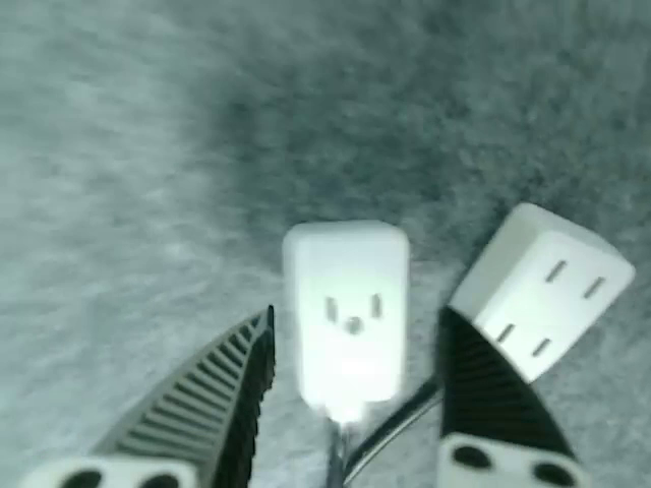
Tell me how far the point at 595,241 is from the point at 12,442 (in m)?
0.20

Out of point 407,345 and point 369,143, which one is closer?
point 369,143

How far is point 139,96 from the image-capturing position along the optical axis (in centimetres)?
11.7

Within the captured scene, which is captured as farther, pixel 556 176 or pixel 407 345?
pixel 407 345

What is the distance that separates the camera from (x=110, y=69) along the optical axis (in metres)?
0.11

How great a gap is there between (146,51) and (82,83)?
0.74 inches

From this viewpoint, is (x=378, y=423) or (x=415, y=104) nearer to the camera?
(x=415, y=104)

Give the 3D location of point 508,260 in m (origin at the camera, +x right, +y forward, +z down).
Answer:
(0.049, 0.124, 0.004)

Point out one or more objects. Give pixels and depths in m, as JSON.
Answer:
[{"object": "white corded socket", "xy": [345, 311], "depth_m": 0.116}, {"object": "white cube socket", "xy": [544, 290], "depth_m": 0.121}]

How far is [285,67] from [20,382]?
0.14 meters

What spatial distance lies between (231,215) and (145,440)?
6.7 cm

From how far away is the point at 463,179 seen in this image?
12.9 cm

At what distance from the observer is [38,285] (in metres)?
0.14

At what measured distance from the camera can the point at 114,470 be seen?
71 millimetres

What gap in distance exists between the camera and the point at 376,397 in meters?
0.12

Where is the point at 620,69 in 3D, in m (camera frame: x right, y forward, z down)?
(0.076, 0.118, -0.045)

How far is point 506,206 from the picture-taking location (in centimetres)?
13.3

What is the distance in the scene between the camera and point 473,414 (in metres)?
0.09
